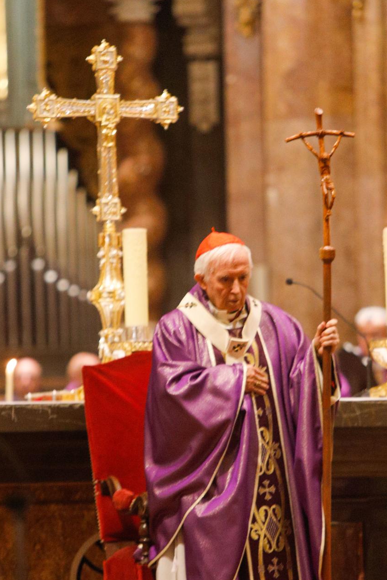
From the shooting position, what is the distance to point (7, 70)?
16.9 meters

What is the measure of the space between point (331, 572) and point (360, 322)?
4.20m

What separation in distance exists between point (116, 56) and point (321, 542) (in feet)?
9.39

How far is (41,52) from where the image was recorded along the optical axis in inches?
669

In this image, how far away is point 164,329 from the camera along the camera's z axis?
11124 mm

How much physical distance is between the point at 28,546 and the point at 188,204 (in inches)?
378

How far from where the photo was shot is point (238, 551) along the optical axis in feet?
34.8

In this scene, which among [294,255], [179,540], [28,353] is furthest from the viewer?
[28,353]

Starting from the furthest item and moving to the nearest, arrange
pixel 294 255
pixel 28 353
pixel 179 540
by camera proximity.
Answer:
pixel 28 353 → pixel 294 255 → pixel 179 540

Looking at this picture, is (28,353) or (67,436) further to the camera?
(28,353)

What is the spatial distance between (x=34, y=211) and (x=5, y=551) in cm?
998

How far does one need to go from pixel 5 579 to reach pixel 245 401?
1895 millimetres

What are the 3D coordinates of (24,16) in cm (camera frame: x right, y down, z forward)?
(-89, -144, 1713)

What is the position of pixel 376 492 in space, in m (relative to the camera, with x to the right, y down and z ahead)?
(0.68, 0.76, 12.16)

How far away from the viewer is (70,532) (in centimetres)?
1248

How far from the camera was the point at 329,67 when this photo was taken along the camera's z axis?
62.1 feet

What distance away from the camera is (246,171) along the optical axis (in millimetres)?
20072

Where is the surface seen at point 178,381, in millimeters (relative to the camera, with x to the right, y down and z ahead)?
(-50, 304, 10786)

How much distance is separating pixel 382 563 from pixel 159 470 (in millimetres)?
1579

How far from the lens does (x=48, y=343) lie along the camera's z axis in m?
22.2

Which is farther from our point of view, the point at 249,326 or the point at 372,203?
the point at 372,203

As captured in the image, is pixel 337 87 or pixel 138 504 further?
pixel 337 87

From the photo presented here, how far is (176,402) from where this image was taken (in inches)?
423
